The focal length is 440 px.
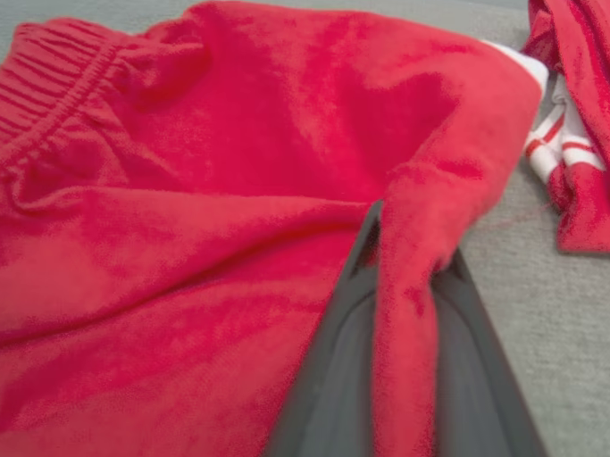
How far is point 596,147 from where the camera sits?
129 mm

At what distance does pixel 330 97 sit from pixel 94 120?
0.227 ft

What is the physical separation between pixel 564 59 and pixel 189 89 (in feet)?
0.461

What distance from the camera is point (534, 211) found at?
13.7 cm

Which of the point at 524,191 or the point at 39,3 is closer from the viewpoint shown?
the point at 524,191

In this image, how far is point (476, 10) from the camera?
245mm

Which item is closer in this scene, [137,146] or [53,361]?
[53,361]

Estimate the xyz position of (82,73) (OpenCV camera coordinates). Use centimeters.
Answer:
(-6.6, -4.7, 14.6)

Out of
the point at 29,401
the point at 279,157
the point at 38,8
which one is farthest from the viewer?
the point at 38,8

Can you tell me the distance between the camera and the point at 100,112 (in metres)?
0.142

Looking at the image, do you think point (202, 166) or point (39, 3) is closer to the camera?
point (202, 166)

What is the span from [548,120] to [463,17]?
0.369 feet

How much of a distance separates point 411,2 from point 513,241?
187 mm

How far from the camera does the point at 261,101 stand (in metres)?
0.136

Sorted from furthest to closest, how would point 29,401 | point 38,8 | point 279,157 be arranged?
1. point 38,8
2. point 279,157
3. point 29,401

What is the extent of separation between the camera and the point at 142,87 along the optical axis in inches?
5.58

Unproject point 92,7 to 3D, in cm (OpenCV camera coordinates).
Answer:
(-10.3, -10.9, 23.0)

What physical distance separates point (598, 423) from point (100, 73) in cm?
17.1

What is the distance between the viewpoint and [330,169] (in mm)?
127

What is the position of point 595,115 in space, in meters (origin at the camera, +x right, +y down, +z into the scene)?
(0.101, -0.039, 0.133)

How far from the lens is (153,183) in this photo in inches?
5.56

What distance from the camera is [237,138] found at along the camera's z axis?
140 mm

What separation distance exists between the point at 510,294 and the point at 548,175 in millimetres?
46
